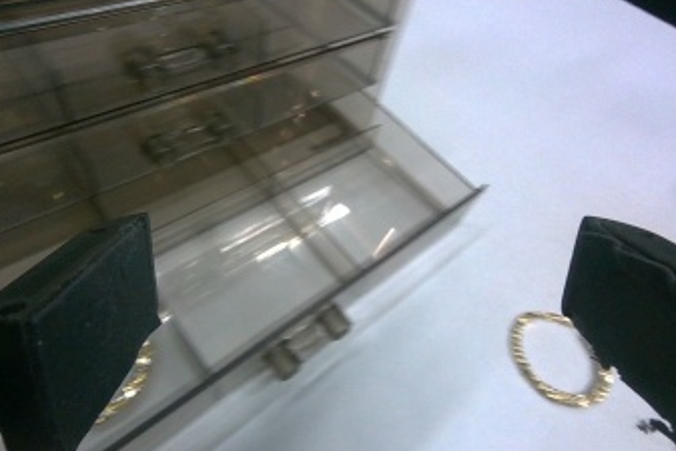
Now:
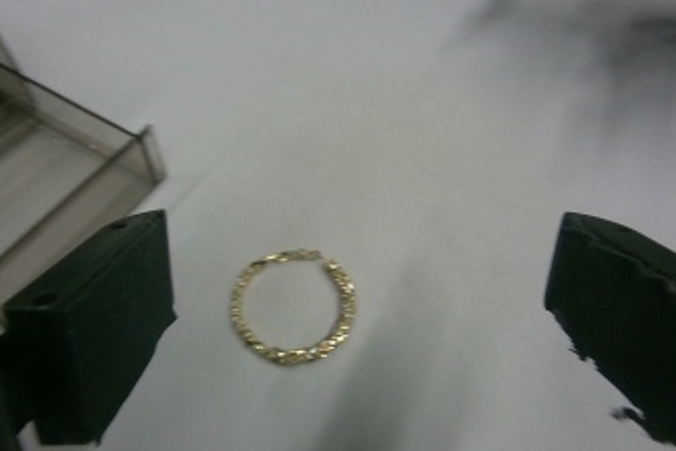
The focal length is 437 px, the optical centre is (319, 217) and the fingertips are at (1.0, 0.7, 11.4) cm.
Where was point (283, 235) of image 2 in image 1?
[549, 299]
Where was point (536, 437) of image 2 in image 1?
out of view
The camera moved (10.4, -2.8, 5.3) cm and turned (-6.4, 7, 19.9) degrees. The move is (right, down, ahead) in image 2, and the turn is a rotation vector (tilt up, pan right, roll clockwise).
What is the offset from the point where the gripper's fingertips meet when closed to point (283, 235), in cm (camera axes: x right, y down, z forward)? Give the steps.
Same point in image 1: (549, 299)
Lens distortion: small
Corrected for the turn = (549, 299) rotated by (6.4, -7, -19.9) degrees = (490, 178)
Disparity in x = 490 − 283 = 207 px
Pixels from centre = 490 − 319 = 171 px
Depth = (focal length × move right − pixels from centre × move ahead) ÷ disparity = (437 × 10.4 − 171 × 5.3) ÷ 207 = (4544.8 − 906.3) ÷ 207 = 3638.5 ÷ 207 = 17.6 cm
Right of the camera = (x − centre x) × depth ÷ focal length = (283 − 319) × 17.6 ÷ 437 = -1.4 cm
Down from the camera = (y − centre y) × depth ÷ focal length = (235 − 217) × 17.6 ÷ 437 = 0.7 cm
Offset = (right, down, depth) − fingertips = (-1.4, 0.7, 17.6) − (1.0, 0.7, 11.4) = (-2.4, 0.0, 6.2) cm
Would closing now pinch that exact spot? no
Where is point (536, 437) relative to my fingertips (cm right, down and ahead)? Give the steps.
Same point in image 1: out of view, so can't triangulate
Depth ≈ 13.8 cm
Right of the camera ≈ 6.9 cm
Down from the camera ≈ 7.1 cm
Offset = (right, down, depth) − fingertips = (6.9, 7.1, 13.8) − (1.0, 0.7, 11.4) = (5.9, 6.4, 2.4) cm
Would closing now pinch that exact spot? no
